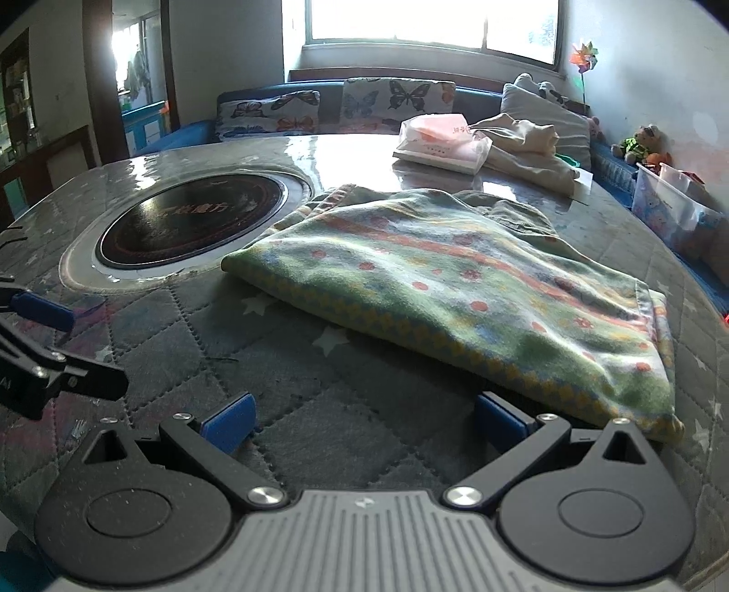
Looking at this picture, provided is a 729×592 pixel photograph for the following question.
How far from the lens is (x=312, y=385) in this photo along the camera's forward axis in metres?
0.170

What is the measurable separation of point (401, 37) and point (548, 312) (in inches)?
112.76

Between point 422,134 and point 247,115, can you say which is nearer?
point 422,134

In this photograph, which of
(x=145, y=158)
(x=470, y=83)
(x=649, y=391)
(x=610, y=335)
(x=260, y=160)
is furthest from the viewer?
(x=470, y=83)

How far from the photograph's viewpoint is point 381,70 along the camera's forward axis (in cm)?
182.5

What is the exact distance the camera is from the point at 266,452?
141mm

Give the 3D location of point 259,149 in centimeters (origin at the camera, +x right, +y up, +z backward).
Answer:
(-19.0, 29.8, -53.3)

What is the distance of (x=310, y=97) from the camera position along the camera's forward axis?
1.600m

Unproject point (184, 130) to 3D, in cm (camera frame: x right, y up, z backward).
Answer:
(-102.2, 105.0, -150.6)

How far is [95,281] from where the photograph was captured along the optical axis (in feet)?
0.802

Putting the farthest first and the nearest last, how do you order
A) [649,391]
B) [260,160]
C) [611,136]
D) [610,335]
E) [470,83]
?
[470,83]
[611,136]
[260,160]
[610,335]
[649,391]

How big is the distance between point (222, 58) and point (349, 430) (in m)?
2.378

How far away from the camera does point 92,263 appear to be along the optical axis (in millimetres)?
272

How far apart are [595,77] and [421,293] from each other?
2662 millimetres

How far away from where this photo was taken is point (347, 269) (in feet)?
0.680

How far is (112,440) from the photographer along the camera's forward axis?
0.069 meters

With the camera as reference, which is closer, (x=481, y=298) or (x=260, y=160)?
(x=481, y=298)

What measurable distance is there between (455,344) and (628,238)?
33.7 centimetres

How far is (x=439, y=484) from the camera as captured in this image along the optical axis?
0.426 ft

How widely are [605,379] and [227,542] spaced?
0.593 ft

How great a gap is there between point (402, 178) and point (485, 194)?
0.117 meters

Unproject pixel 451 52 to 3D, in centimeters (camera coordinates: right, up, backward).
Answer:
(65.6, 200.6, -193.7)

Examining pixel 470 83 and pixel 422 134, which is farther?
pixel 470 83
